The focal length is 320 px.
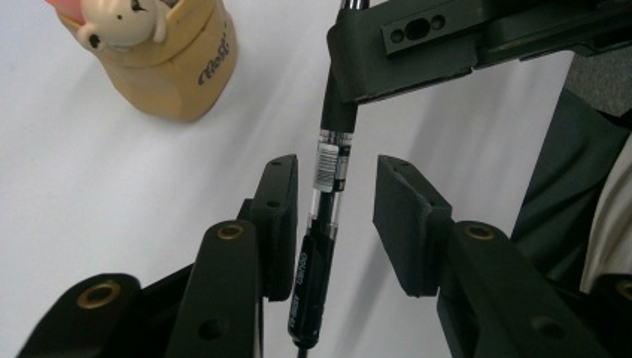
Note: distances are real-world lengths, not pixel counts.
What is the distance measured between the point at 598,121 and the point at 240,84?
28.7 cm

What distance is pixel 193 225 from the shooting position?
0.201m

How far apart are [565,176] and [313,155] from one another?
0.198 metres

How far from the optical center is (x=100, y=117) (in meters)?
0.218

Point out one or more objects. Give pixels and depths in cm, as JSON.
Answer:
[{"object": "barcode label", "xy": [327, 166], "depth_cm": 11.0}]

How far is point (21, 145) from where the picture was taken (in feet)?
0.702

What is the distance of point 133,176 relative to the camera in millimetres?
209

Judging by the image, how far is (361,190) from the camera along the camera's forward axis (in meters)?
0.206

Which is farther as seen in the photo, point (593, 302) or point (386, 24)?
point (386, 24)

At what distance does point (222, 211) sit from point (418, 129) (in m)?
0.138

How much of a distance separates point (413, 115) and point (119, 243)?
205mm

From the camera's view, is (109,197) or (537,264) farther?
(537,264)

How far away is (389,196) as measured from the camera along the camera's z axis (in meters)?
0.104

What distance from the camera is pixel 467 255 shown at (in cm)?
6.7

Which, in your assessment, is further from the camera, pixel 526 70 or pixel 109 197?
pixel 526 70

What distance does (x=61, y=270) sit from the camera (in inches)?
7.68

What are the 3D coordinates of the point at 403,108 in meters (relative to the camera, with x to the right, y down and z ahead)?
(0.059, -0.048, 0.219)

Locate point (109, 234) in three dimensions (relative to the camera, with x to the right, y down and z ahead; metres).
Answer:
(-0.129, 0.035, 0.200)
